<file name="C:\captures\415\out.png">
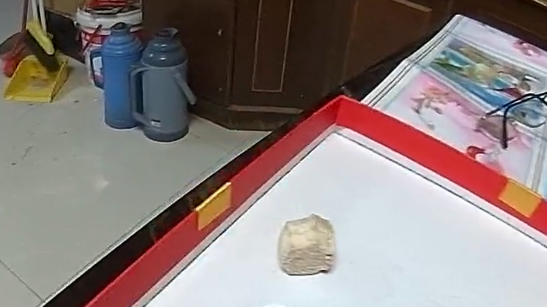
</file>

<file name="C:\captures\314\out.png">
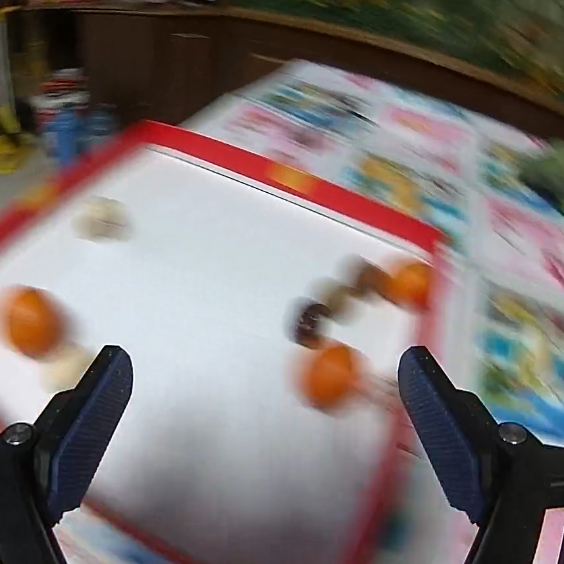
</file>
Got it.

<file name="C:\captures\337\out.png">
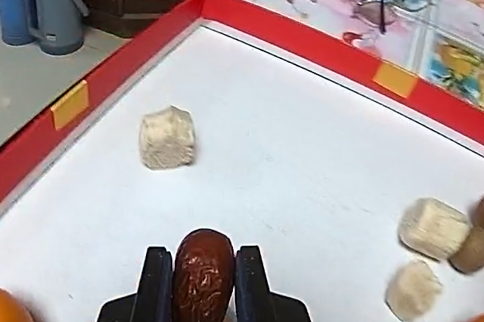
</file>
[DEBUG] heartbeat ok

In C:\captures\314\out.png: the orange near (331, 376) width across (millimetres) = 31
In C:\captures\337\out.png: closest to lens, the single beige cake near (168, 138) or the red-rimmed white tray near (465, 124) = single beige cake
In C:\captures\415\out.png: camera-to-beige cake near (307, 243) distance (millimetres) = 210
